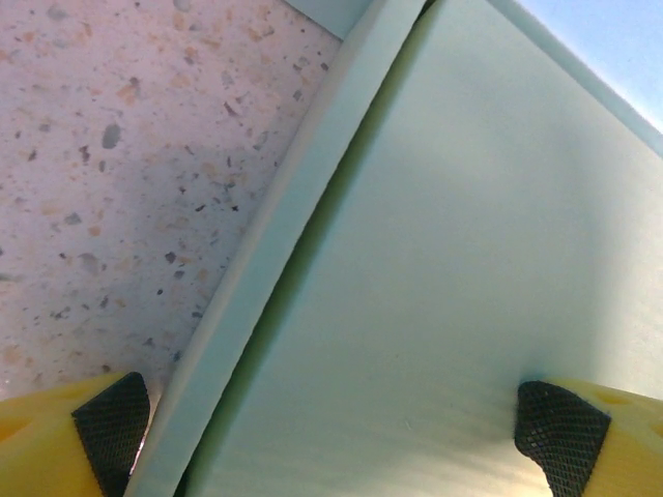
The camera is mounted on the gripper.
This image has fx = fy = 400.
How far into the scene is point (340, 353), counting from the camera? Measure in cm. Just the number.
8.0
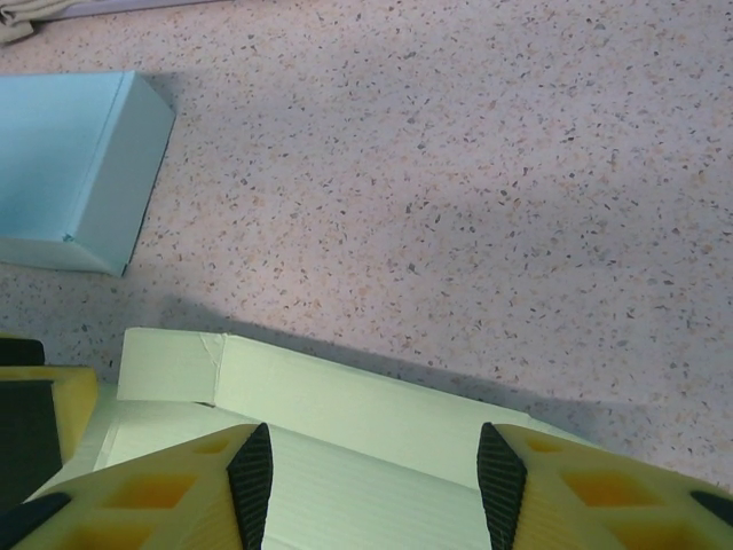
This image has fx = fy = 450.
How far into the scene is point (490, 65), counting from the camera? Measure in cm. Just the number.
24.4
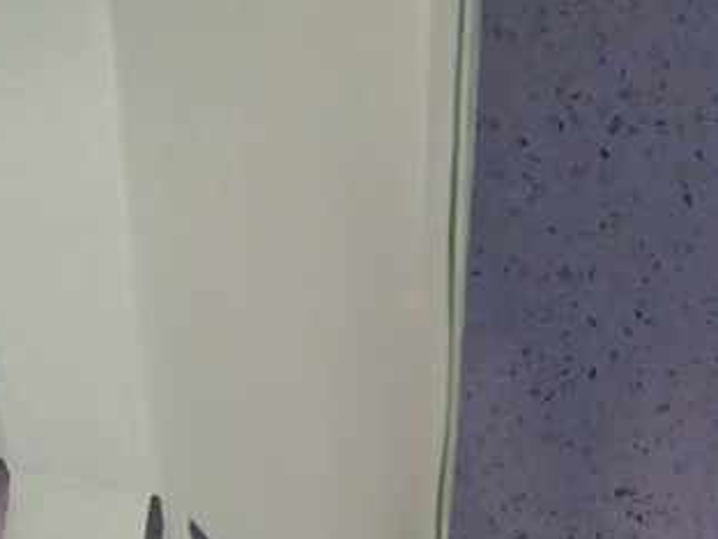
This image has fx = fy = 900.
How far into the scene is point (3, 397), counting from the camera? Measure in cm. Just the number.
19.8
